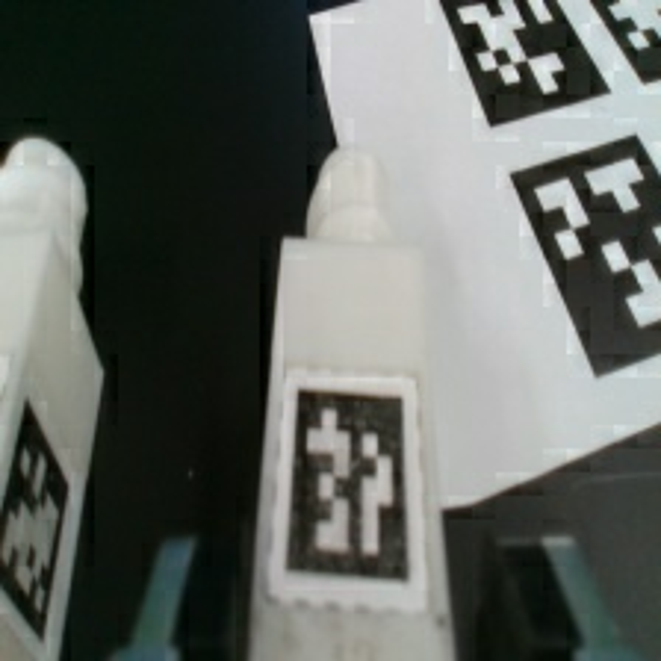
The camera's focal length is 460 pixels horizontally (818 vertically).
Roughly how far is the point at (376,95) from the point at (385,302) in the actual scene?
Approximately 8.9 cm
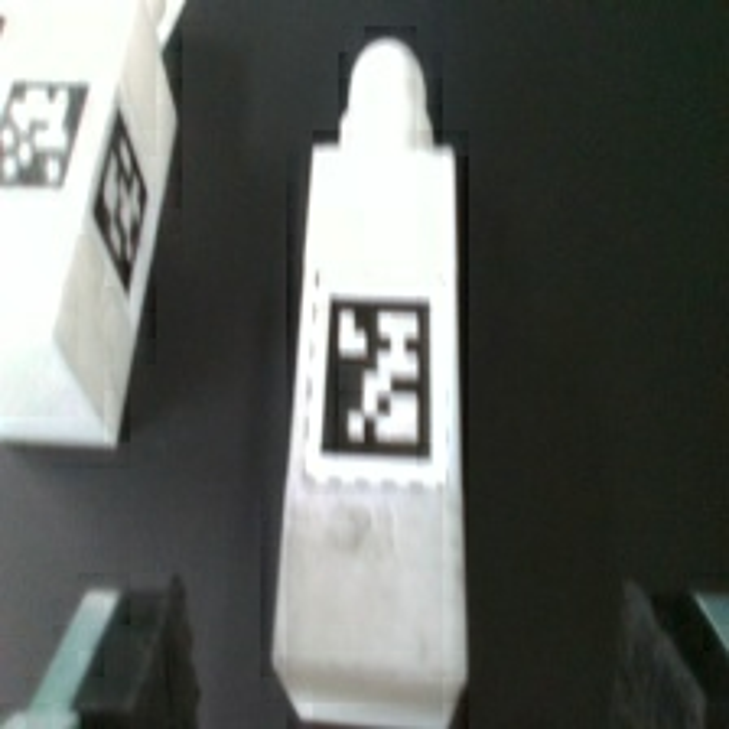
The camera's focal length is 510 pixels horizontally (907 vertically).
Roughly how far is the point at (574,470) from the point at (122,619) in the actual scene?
Approximately 9.8 cm
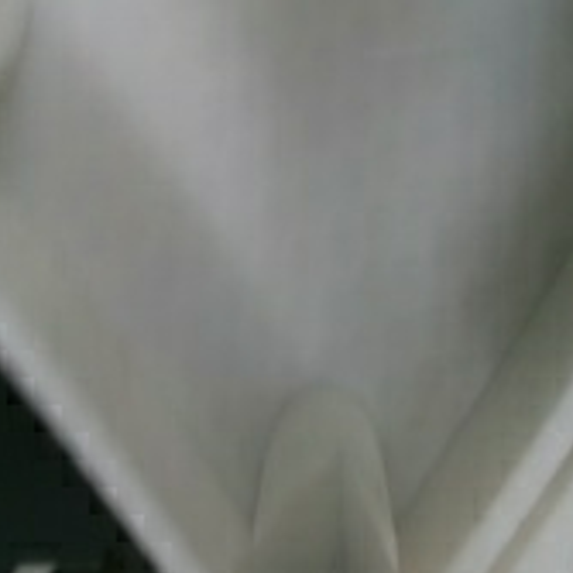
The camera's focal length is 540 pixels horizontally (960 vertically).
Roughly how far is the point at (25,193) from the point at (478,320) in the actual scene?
Approximately 11.4 cm
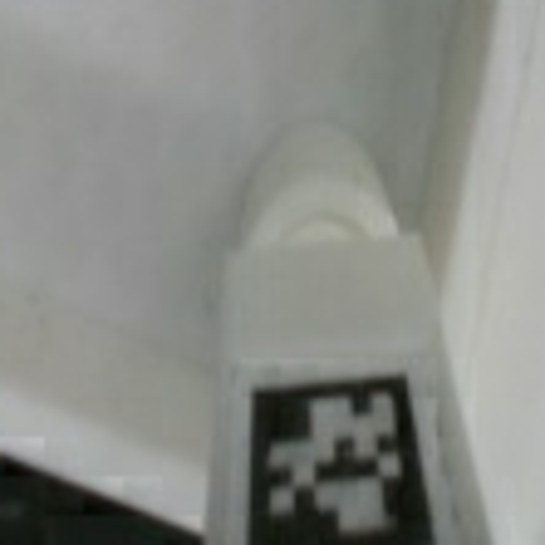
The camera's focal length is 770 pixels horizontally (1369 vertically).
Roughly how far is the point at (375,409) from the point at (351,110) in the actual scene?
Approximately 6.6 cm
